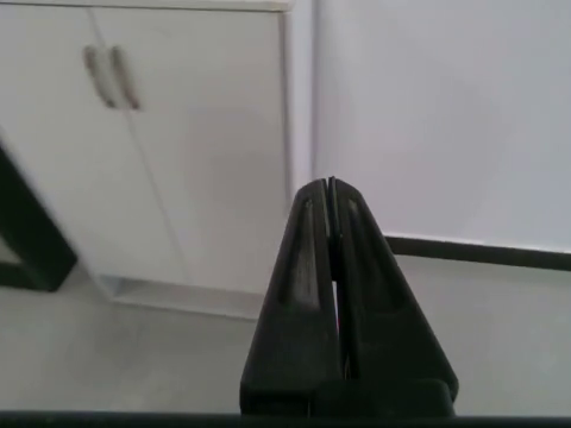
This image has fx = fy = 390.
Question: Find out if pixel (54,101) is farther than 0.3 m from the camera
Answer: yes

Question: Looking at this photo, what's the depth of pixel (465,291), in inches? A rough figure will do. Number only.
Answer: 43

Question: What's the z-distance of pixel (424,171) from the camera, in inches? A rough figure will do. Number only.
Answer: 39

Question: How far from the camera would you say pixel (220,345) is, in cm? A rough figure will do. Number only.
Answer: 106

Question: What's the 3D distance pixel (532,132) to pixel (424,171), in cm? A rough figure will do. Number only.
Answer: 26

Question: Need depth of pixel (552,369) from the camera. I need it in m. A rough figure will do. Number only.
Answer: 0.94

